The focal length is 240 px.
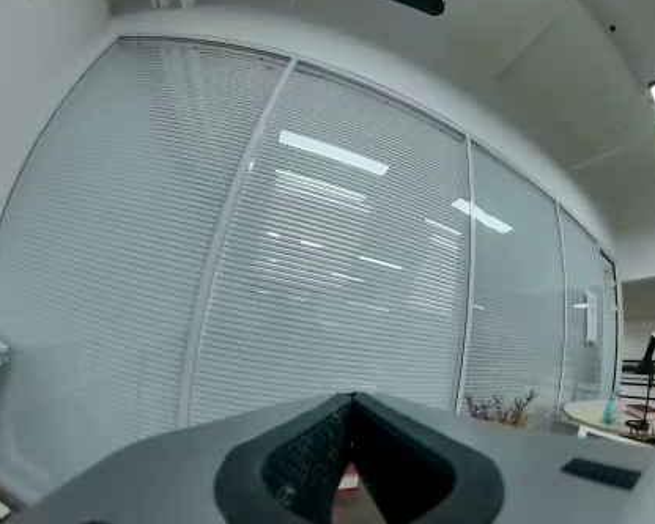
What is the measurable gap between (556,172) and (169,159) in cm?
285.5

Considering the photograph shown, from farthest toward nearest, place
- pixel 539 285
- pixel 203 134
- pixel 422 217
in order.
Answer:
pixel 539 285 > pixel 422 217 > pixel 203 134

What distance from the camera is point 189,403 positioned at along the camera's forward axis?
0.661 m

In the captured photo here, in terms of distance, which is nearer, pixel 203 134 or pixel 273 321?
pixel 273 321

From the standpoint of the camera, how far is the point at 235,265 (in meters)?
0.799

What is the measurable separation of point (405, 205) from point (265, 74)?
92.8cm

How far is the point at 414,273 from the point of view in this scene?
3.131ft

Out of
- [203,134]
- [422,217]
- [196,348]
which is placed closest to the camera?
[196,348]

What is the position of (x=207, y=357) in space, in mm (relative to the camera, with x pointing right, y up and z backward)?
(-404, -310, -714)

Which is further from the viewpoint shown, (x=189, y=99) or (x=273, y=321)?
(x=189, y=99)

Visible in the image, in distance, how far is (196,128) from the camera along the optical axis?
2.833 ft

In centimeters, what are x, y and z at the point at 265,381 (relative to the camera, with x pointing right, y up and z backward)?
(-21.7, -40.1, -73.9)

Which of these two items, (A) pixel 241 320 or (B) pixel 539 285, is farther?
(B) pixel 539 285

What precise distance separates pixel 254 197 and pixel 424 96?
3.931 feet

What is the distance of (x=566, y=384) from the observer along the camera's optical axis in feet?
3.618

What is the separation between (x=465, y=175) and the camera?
1167 mm

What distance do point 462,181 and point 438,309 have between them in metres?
0.723

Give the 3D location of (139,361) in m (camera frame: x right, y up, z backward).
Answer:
(-0.638, -0.315, -0.655)

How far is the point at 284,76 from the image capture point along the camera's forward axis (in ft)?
3.324

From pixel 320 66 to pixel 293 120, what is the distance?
0.411m

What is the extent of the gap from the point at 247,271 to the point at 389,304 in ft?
1.781

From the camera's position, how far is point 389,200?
0.999 m

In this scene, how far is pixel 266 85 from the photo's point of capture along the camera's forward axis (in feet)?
3.240
